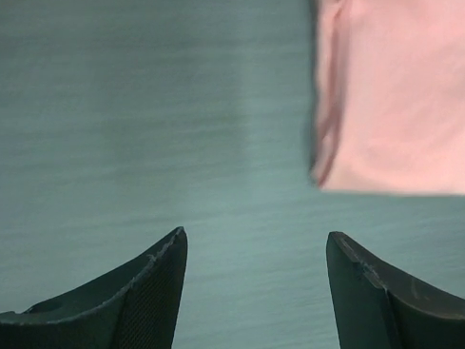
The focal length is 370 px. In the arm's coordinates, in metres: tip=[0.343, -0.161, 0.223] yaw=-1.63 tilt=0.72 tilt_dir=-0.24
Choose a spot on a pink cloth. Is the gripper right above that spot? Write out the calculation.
Pink cloth: at (439, 51)
Spot straight below the gripper: (226, 173)
Gap right in the picture ≈ 0.191 m
Gap up in the picture ≈ 0.111 m
Picture right, in the arm's axes = (cos(yaw), sin(yaw)) = (cos(-1.63), sin(-1.63)) = (-0.059, -0.998)
Picture up, in the arm's axes = (-sin(yaw), cos(yaw)) = (0.998, -0.059)
Move = gap right × picture right + gap up × picture up = 0.191 × (-0.059, -0.998) + 0.111 × (0.998, -0.059) = (0.100, -0.197) m
Goal = tip + move = (0.343, -0.161) + (0.100, -0.197) = (0.443, -0.358) m
Distance to move = √(0.100² + (-0.197)²) = 0.221 m
Lined up (within 0.02 m)? 0.221 ≥ 0.02, so no
